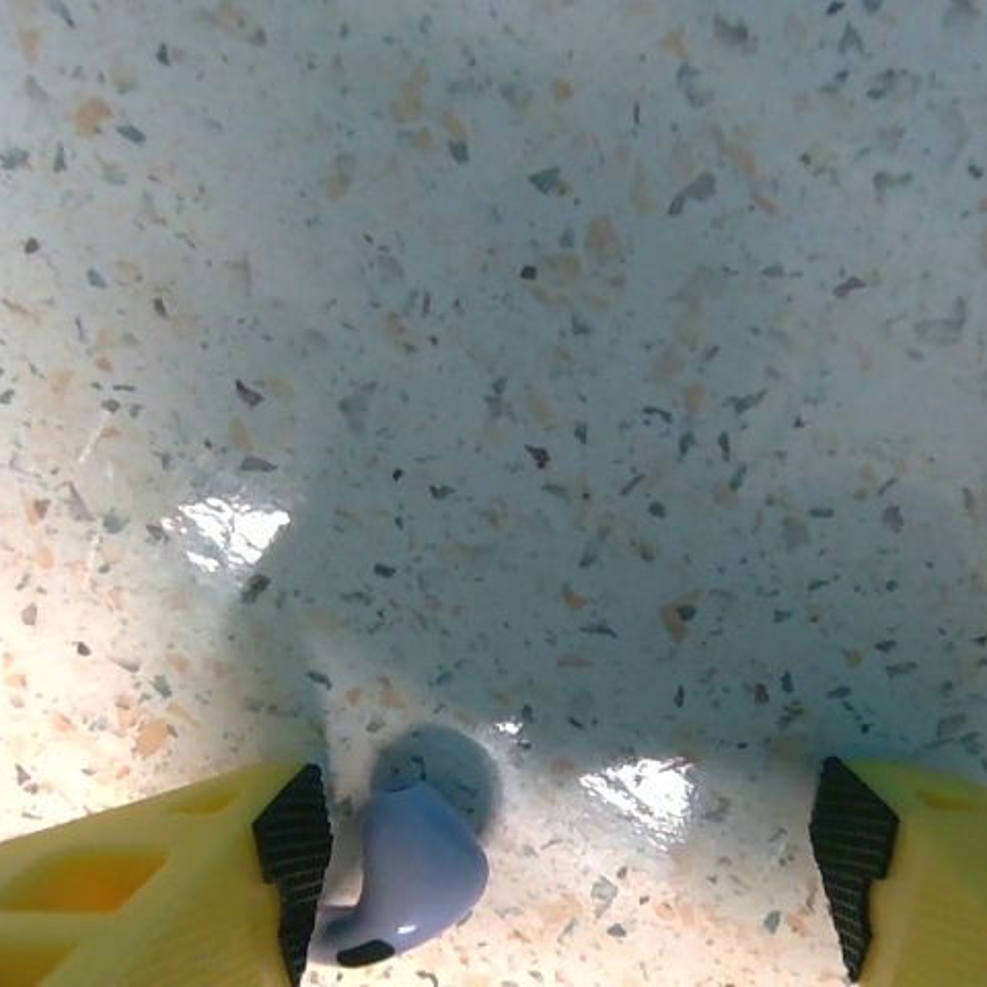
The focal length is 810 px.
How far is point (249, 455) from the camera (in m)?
0.085
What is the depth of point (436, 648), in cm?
9.0
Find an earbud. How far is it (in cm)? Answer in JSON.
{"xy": [426, 864], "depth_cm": 8.8}
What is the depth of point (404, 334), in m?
0.081
